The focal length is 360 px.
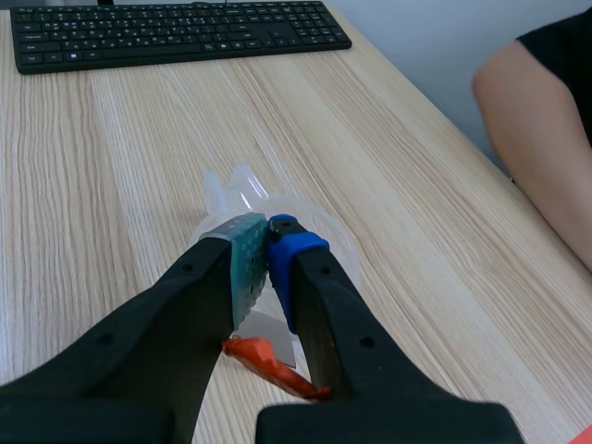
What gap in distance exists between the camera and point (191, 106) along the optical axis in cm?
39.2

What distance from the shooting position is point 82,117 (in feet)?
1.17

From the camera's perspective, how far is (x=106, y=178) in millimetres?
316

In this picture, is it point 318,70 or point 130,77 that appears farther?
point 318,70

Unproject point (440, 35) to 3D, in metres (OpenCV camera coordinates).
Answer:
(0.230, -0.306, 0.594)

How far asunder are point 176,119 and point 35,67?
0.523ft

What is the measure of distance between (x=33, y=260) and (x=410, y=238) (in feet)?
1.00

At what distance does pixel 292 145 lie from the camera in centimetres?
38.1

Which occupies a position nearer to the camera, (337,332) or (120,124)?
(337,332)

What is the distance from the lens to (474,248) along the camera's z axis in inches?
13.32

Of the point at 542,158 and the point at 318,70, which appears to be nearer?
the point at 542,158

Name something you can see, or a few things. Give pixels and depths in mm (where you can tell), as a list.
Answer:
- thin grey strip [268, 325]: 254 mm
- clear cup [319, 230]
- keyboard [176, 32]: 448 mm

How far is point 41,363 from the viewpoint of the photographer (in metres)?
0.22

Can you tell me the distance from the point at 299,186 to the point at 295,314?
0.25 m

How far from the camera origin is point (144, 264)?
0.27m

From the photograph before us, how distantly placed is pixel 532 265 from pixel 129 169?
1.261 feet

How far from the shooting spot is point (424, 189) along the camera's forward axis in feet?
1.23

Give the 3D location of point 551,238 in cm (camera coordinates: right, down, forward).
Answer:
(25.3, 1.8, 36.3)
